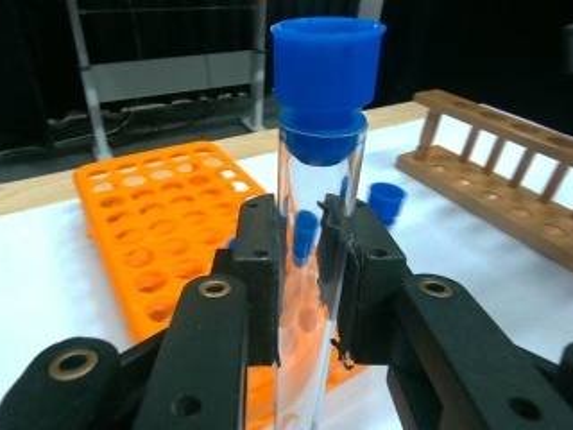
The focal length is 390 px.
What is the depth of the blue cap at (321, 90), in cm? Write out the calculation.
True size ≈ 1.3 cm
Opposite edges: (274, 90), (373, 90)
Apparent size = 373 − 274 = 99 px
Distance from the camera = focal length × true size ÷ apparent size = 390 × 1.3 ÷ 99 = 5.1 cm
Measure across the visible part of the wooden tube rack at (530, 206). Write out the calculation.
True size ≈ 8.9 cm
Opposite edges: (509, 233), (566, 137)
Apparent size = √((566 − 509)² + (233 − 137)²) = 112 px
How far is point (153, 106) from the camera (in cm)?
217.4
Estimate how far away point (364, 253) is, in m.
0.07
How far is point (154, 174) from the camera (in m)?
0.32
